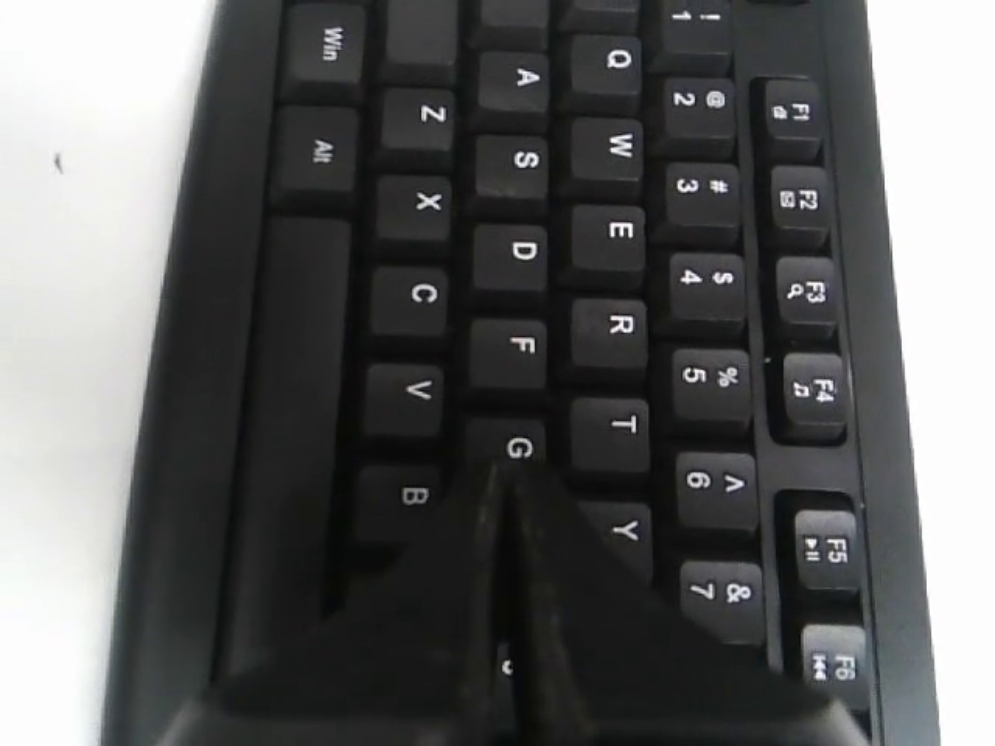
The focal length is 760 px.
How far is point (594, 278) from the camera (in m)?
0.148
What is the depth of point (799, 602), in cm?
13.5
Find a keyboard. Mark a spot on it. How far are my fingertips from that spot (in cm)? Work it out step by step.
Where the fingertips would meet: pixel (506, 556), depth ≈ 12.0 cm
Keyboard: pixel (568, 233), depth ≈ 14.9 cm
Forward = object depth - fingertip depth = 14.9 - 12.0 = 2.9 cm
Right of the fingertips ≈ 1.2 cm
Down from the fingertips ≈ -5.5 cm
Straight-line distance = √(forward² + right² + down²) = √(2.9² + 1.2² + (-5.5)²) = 6.3 cm
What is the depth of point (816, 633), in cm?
13.2
